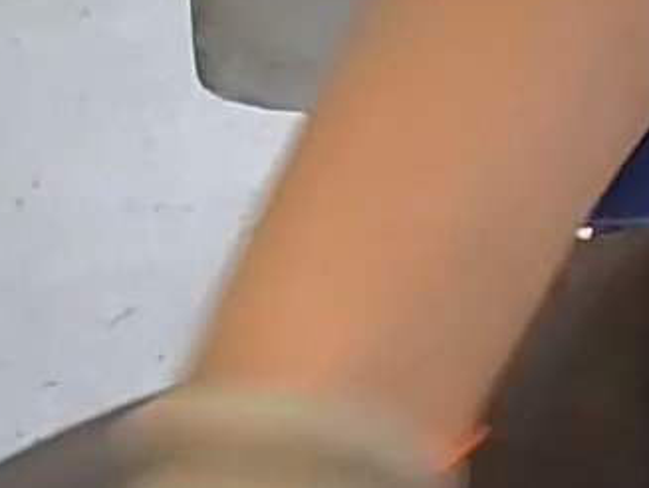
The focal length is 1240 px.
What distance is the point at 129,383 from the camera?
101.7 centimetres

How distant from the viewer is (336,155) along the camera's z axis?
227mm

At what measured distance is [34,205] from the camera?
1074mm

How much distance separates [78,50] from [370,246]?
1023 mm

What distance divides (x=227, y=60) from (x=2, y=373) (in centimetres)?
52.8

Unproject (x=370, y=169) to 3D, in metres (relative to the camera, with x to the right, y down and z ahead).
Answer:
(0.008, -0.014, 0.230)

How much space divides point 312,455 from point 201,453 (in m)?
0.017

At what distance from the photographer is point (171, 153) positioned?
116.2 cm

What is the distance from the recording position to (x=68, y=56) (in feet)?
3.891

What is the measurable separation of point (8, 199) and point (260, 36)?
0.597 metres

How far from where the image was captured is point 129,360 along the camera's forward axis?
1.029 metres

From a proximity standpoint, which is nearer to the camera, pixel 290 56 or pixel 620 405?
pixel 620 405

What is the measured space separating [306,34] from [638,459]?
0.794 ft

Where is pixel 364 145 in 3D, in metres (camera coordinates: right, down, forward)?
(0.007, -0.018, 0.230)

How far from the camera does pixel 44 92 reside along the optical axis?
1.146 metres

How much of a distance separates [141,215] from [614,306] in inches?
31.05

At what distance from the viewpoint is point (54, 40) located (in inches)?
46.99

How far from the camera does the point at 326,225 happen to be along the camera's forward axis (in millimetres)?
223

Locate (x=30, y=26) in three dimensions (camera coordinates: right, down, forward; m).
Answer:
(-0.285, -0.211, 1.189)
